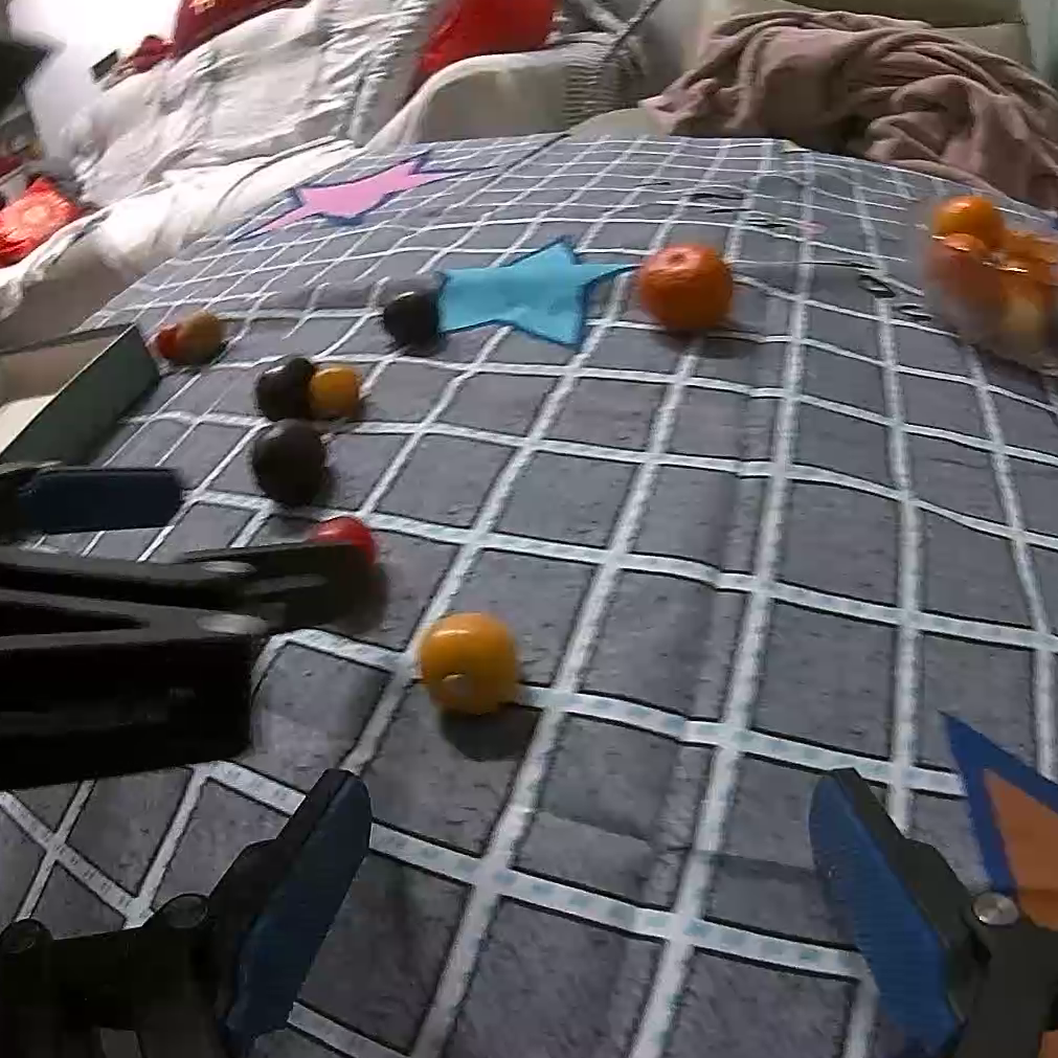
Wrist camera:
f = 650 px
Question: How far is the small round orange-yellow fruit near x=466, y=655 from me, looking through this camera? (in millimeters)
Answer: 131mm

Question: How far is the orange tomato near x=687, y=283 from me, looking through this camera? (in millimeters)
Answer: 217mm

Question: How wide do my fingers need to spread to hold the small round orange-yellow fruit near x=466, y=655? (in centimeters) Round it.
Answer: 2cm

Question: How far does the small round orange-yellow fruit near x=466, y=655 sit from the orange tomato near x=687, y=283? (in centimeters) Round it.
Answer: 17cm

